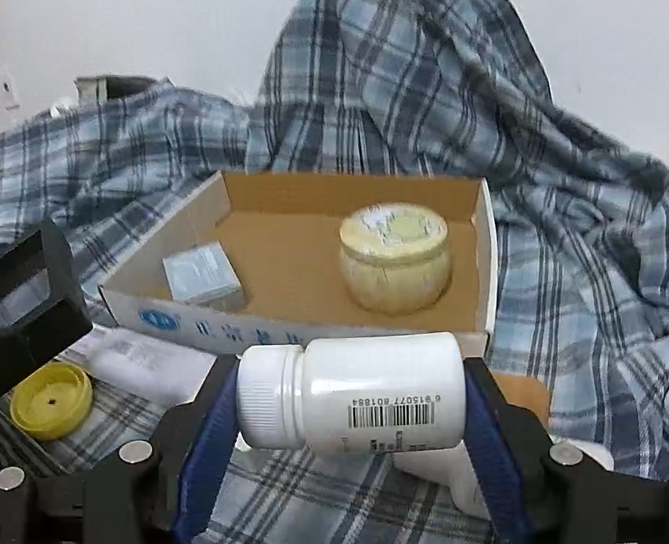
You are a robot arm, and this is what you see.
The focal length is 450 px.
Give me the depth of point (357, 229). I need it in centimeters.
28.1 cm

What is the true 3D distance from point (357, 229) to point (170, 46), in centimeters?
50.6 cm

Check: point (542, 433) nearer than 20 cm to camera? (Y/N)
Y

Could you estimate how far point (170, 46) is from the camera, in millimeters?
585 mm

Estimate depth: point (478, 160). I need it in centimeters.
37.3 cm

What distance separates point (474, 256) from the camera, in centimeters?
32.4 cm

